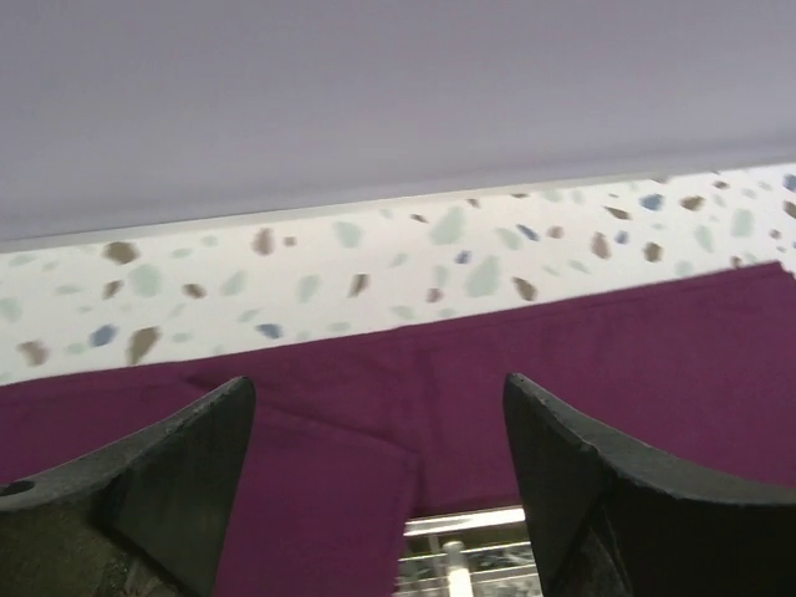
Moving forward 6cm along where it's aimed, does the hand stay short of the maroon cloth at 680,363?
Yes

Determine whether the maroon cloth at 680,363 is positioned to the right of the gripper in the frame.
Yes

